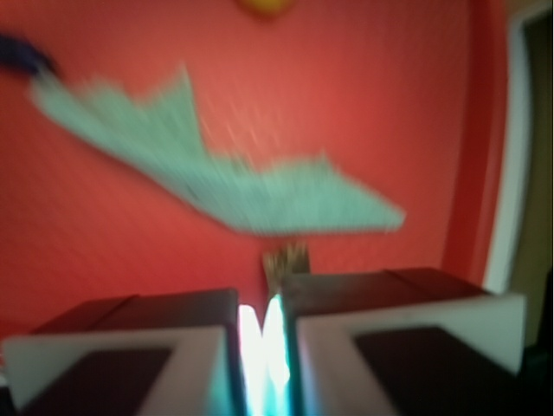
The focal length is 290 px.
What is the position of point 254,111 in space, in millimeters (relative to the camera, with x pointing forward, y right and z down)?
(131, -4, -46)

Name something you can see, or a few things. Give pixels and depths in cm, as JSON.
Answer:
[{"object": "cloth", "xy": [233, 178], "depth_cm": 12.9}]

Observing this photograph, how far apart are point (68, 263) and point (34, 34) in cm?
10.9

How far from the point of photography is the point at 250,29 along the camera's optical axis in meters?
0.129

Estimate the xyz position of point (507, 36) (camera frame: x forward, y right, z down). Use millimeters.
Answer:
(134, 131, -94)

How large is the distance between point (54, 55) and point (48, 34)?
1.1 cm

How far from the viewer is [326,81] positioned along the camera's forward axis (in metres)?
0.134

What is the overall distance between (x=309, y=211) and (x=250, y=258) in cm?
3.7

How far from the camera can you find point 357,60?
0.135 m

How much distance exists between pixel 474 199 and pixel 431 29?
0.299 ft

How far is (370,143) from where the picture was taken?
5.43 inches

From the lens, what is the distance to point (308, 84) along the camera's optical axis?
0.133m

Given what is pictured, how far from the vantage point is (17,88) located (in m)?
0.122

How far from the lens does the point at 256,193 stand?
0.131 m

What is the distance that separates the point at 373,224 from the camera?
0.140 metres
